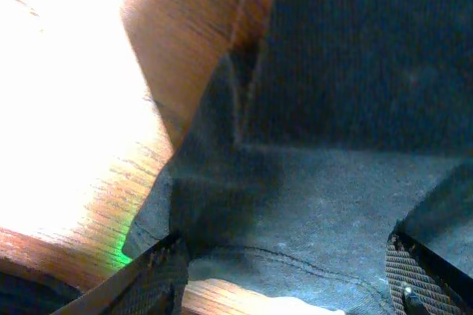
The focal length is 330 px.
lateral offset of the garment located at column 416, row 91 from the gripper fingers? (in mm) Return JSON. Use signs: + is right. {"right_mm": 25}
